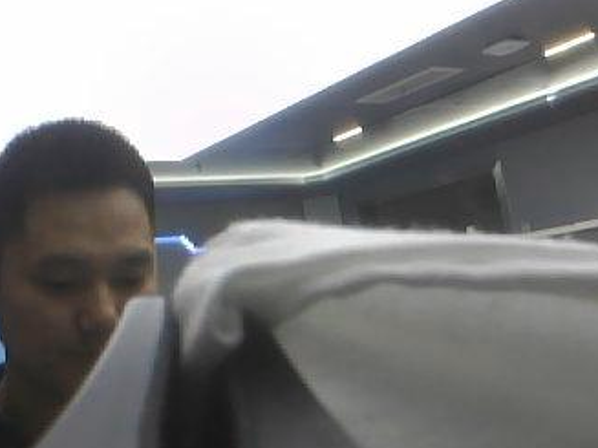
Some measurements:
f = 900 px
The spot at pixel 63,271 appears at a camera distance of 903 mm.
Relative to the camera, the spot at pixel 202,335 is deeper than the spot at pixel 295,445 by 22 mm.
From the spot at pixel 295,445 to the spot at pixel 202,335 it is 25 mm.
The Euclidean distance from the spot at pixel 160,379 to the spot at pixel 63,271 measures 838 mm.
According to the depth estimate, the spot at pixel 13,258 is 910 mm from the camera.
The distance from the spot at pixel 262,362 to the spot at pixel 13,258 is 861 mm.
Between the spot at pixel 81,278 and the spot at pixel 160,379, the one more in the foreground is the spot at pixel 160,379.
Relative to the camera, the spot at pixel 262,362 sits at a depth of 99 mm.
